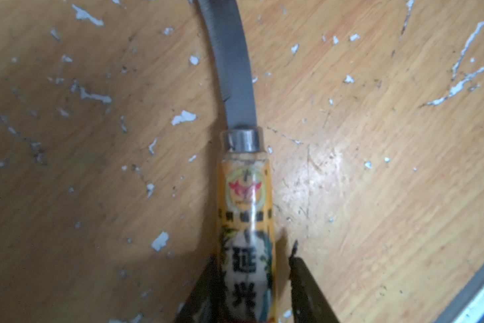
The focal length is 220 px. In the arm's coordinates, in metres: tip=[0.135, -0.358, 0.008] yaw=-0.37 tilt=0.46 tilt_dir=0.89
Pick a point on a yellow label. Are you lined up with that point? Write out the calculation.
Yellow label: pixel (244, 198)
Spot straight below the gripper: (251, 268)
Gap right in the image ≈ -0.005 m
Gap up in the image ≈ 0.032 m
Image right, in the arm's axes = (cos(yaw), sin(yaw)) = (cos(-0.37), sin(-0.37)) = (0.932, -0.362)
Image up, in the arm's axes = (-sin(yaw), cos(yaw)) = (0.362, 0.932)
Move = gap right × image right + gap up × image up = -0.005 × (0.932, -0.362) + 0.032 × (0.362, 0.932) = (0.007, 0.032) m
New position = tip + move = (0.135, -0.358) + (0.007, 0.032) = (0.142, -0.326) m
Distance to move = √(0.007² + 0.032²) = 0.033 m
Lined up (within 0.02 m)? 0.033 ≥ 0.02, so no
